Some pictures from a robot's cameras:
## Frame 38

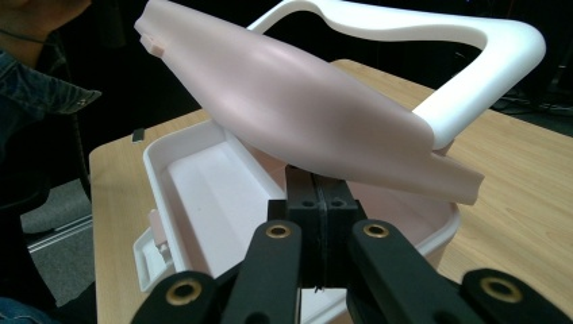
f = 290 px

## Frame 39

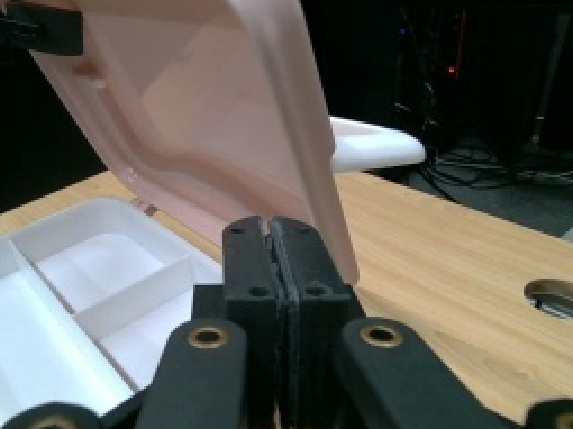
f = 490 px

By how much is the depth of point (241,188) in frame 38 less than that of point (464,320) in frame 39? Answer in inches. 6 inches
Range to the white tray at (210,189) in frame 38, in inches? 10 inches
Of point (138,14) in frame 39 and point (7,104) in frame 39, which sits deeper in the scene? point (7,104) in frame 39
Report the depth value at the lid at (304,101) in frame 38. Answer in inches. 3 inches
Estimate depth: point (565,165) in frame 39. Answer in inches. 76 inches
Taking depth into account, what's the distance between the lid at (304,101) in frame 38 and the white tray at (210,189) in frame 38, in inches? 7 inches
